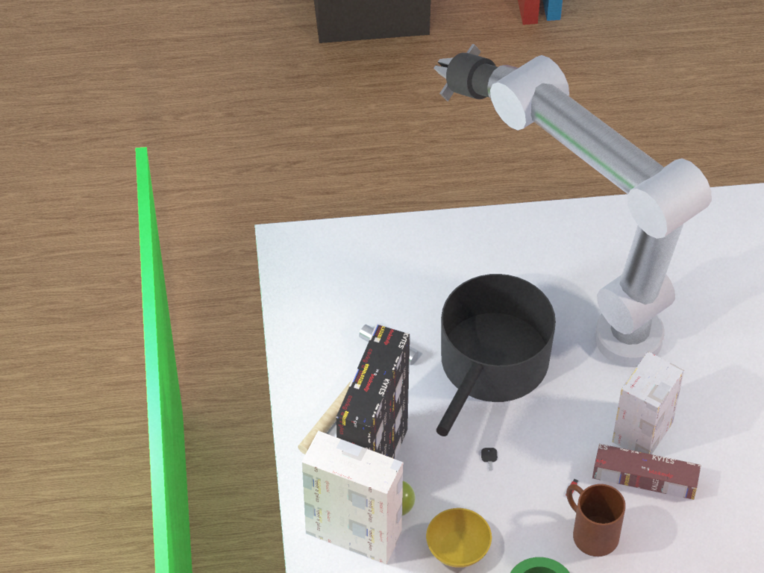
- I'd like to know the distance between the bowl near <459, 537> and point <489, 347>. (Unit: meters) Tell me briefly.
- 0.39 m or so.
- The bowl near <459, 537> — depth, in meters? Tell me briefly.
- Maybe 3.46 m.
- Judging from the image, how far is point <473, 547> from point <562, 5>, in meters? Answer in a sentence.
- I get 2.01 m.
